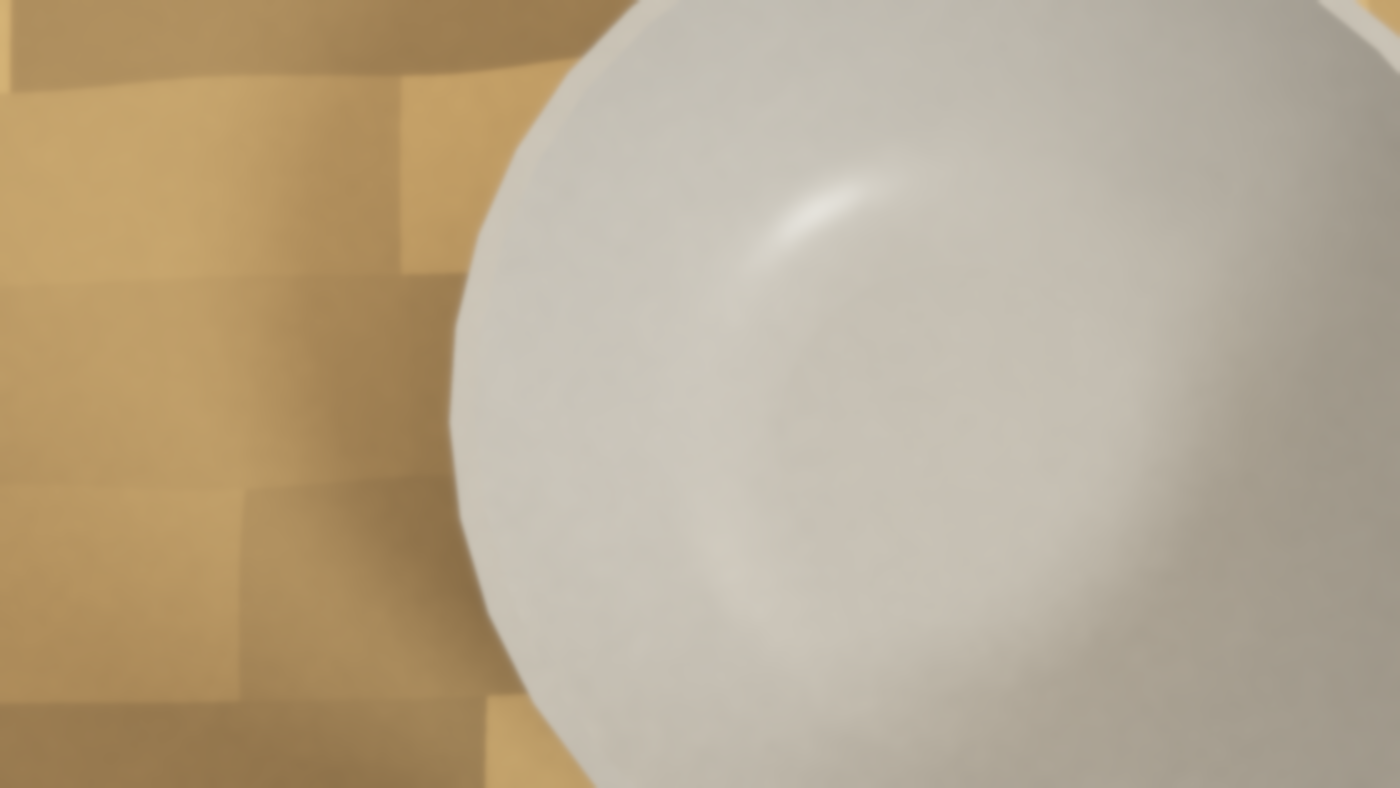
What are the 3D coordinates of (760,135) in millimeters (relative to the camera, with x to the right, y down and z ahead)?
(8, -35, 232)

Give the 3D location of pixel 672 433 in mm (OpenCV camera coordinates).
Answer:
(-4, 5, 234)

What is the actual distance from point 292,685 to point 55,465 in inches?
1.82

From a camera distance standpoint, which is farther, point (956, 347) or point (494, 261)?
point (956, 347)

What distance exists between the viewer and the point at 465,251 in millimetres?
247

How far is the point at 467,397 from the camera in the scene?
199mm

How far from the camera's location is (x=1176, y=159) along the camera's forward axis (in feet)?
0.765

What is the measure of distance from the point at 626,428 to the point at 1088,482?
6.4 cm

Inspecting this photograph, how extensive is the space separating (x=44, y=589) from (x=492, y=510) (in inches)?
3.14

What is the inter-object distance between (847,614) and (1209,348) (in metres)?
0.062

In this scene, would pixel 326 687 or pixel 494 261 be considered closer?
pixel 494 261

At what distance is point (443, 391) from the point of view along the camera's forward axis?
244 mm

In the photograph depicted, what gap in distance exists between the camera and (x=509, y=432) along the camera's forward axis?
209 mm

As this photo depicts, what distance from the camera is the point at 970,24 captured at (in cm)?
22.8

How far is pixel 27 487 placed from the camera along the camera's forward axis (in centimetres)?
24.2

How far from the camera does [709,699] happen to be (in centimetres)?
21.9
